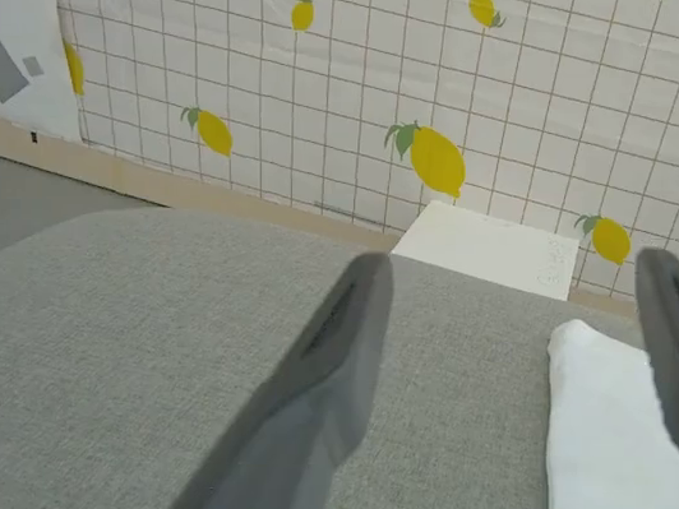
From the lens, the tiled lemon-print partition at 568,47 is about 73.1cm away.
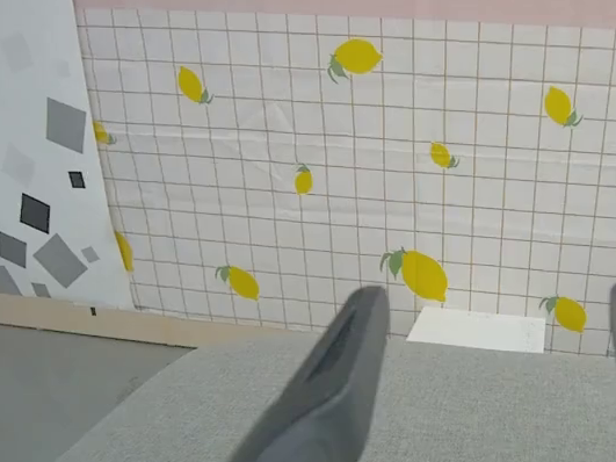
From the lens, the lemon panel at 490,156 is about 89.7cm away.
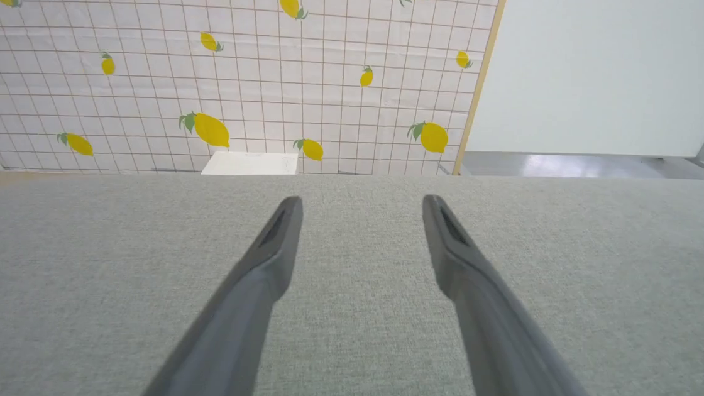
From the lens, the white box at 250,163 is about 81.1cm away.
